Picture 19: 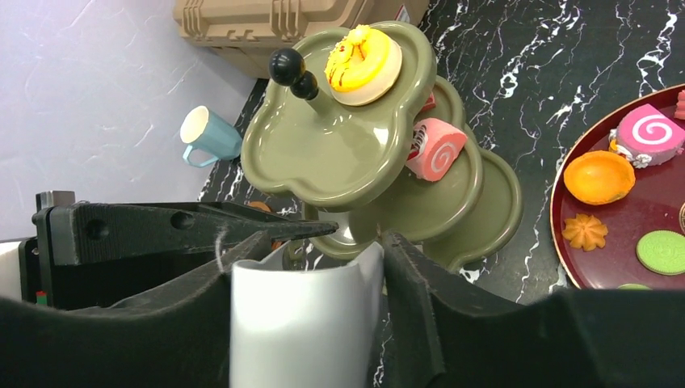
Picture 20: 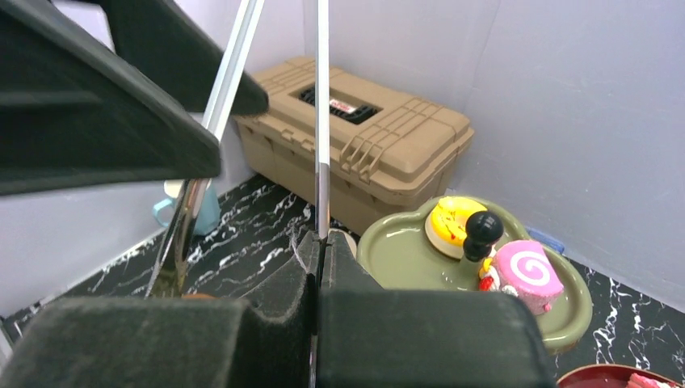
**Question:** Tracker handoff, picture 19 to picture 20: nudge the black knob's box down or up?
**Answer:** down

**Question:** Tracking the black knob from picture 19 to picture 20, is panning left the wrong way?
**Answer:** yes

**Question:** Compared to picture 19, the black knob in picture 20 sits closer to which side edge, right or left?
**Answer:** right

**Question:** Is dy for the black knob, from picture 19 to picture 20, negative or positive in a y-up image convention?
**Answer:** negative

